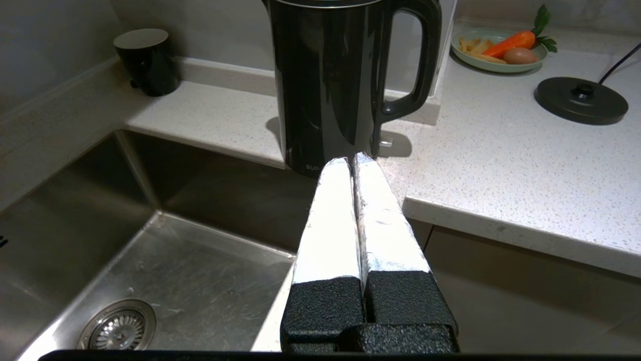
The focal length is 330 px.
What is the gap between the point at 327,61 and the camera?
1.112ft

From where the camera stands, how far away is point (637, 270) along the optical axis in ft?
1.252

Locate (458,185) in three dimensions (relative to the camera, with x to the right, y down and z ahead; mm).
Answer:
(193, -2, 445)

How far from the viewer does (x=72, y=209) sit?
51.4cm

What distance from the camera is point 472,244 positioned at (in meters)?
0.460

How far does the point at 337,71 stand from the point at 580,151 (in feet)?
1.357

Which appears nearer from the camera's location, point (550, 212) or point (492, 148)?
point (550, 212)

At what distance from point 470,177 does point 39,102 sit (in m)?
0.693

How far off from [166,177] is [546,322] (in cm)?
71.2

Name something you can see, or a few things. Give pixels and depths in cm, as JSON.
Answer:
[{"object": "kettle", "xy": [325, 85], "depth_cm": 36.0}, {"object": "counter", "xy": [501, 150], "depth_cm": 49.6}]

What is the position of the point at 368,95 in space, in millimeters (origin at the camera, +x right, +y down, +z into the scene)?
(60, -108, 387)

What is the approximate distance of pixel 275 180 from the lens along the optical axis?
507 mm

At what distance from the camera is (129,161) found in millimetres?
592

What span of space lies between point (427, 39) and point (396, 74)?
0.168 meters

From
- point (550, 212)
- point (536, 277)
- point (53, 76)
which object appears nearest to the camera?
point (550, 212)

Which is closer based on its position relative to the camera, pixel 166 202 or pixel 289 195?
pixel 289 195

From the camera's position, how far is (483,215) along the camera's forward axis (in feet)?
1.341

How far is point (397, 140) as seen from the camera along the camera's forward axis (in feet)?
1.686
